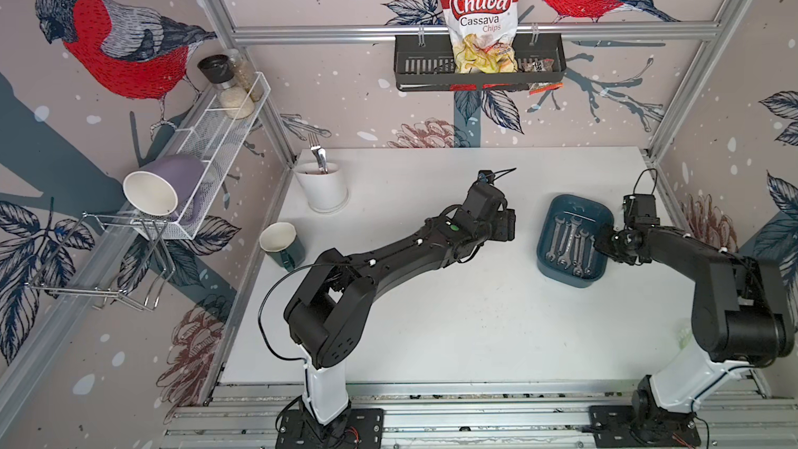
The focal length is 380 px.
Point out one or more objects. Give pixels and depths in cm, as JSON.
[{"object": "white utensil holder", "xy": [326, 190], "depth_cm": 102.4}, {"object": "dark lid spice jar", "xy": [219, 73], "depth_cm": 79.3}, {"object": "cream round jar", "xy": [232, 97], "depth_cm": 84.9}, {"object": "metal fork", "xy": [313, 143], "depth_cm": 108.3}, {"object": "green ceramic mug", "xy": [279, 239], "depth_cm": 93.5}]
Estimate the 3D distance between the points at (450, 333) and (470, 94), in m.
0.67
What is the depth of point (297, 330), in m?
0.49
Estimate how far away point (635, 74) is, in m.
1.10
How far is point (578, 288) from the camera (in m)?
0.94
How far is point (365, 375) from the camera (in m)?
0.83
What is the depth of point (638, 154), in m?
1.24
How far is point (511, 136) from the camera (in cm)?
124.9
